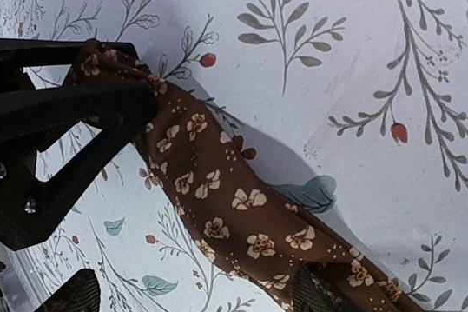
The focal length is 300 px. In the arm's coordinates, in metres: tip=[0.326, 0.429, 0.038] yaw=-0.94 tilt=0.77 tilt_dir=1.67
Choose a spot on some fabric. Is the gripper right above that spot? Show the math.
Fabric: pixel (249, 229)
Where the gripper would land: (225, 261)
Gap right in the picture ≈ 0.010 m
Gap up in the picture ≈ 0.015 m
Picture right, in the arm's axes = (cos(yaw), sin(yaw)) = (cos(-0.94), sin(-0.94)) = (0.590, -0.808)
Picture up, in the arm's axes = (-sin(yaw), cos(yaw)) = (0.808, 0.590)
Move = gap right × picture right + gap up × picture up = 0.010 × (0.590, -0.808) + 0.015 × (0.808, 0.590) = (0.018, 0.001) m
Goal = tip + move = (0.326, 0.429) + (0.018, 0.001) = (0.344, 0.430) m
Length of the move = √(0.018² + 0.001²) = 0.018 m
Lined up (within 0.02 m)? 0.018 < 0.02, so yes
